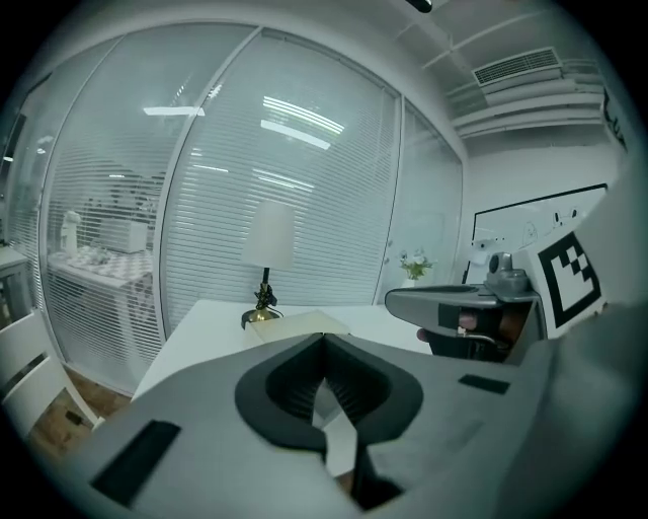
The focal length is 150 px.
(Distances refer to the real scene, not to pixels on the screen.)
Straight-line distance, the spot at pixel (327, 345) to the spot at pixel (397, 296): 3.5 in.
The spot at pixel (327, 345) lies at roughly 3.9 in from the camera.
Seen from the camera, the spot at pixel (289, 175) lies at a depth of 23.7 in.
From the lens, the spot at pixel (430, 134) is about 39.3 in away.
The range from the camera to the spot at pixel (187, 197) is 17.8 in.
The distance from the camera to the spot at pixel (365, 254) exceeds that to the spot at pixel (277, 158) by 10.3 in.
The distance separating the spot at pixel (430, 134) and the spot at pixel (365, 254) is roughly 53.8 in.
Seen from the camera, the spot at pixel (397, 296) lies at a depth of 5.7 in.
